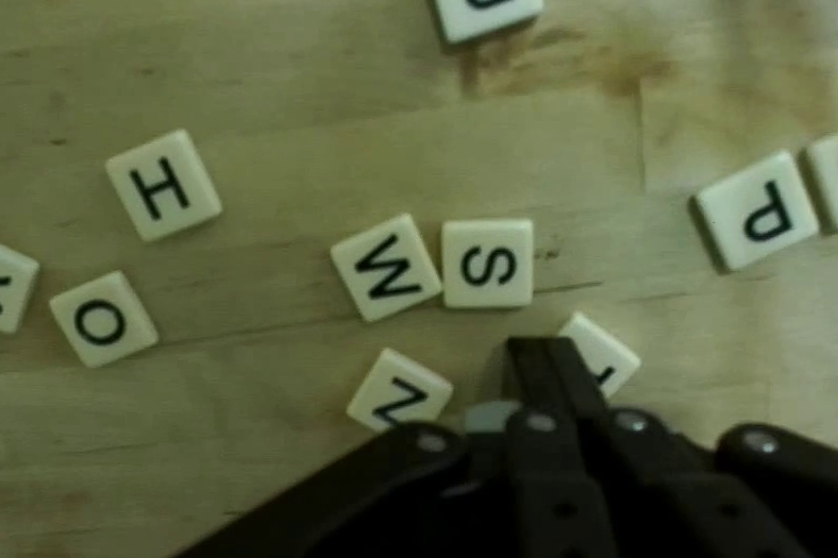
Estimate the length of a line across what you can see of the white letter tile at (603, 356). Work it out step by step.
True size: about 2.0 cm
Endpoints: (567, 320), (626, 380)
Size in the image = sqrt((626 - 567)^2 + (380 - 320)^2) = 84 px
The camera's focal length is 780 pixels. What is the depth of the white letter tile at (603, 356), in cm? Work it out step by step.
Depth = focal length * true size / size in the image = 780 * 2.0 / 84 = 18.6 cm
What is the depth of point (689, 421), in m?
0.18
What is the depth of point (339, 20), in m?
0.15
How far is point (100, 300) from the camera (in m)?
0.17
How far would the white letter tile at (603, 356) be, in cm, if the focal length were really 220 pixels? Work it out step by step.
Depth = focal length * true size / size in the image = 220 * 2.0 / 84 = 5.2 cm
